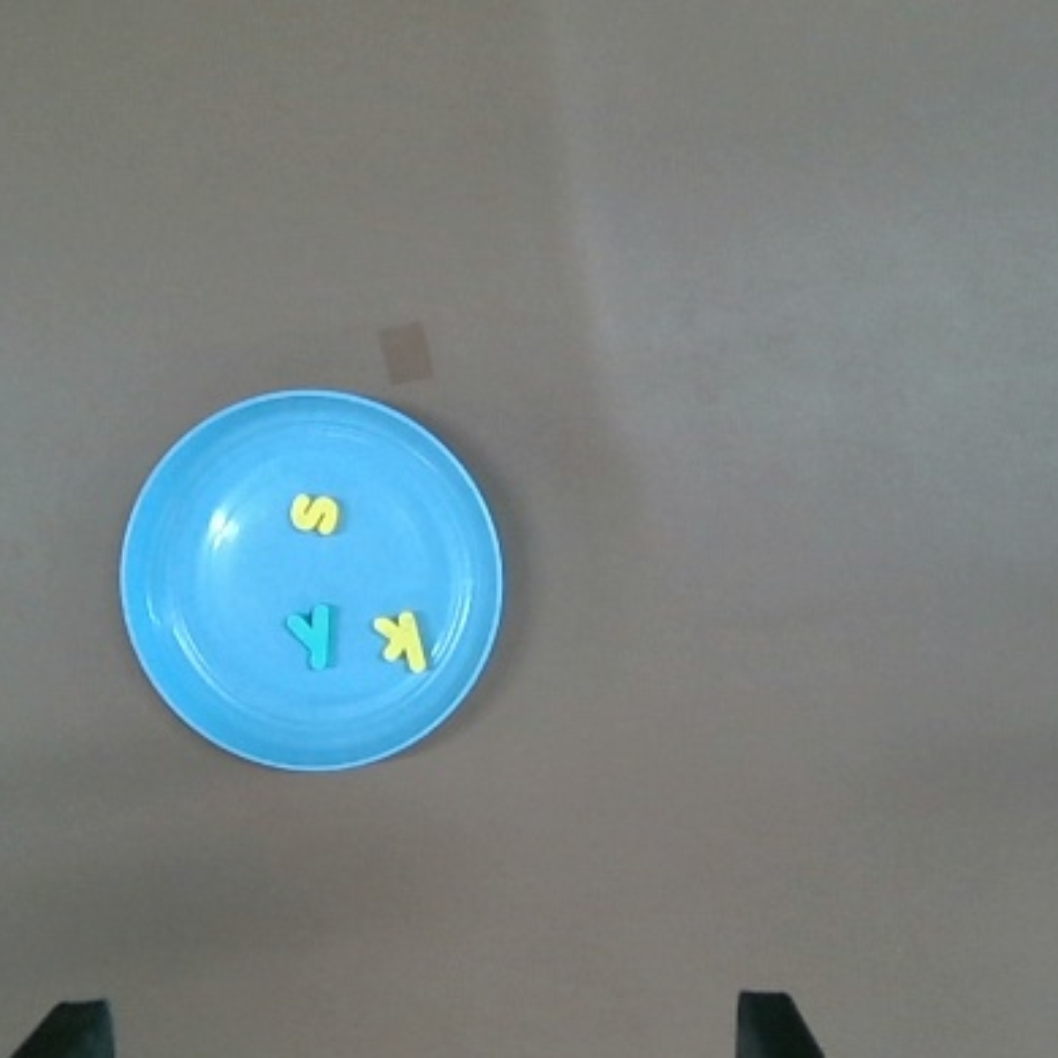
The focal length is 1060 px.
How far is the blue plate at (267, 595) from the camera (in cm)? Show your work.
Real span ≈ 19.8 cm
Edges: (311, 392), (311, 769)
Span in the image = 769 - 392 = 377 px
Distance from the camera = focal length * real span / span in the image = 1060 * 19.8 / 377 = 55.7 cm
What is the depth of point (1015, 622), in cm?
57.2
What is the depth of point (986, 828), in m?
0.58
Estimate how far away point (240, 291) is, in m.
0.55
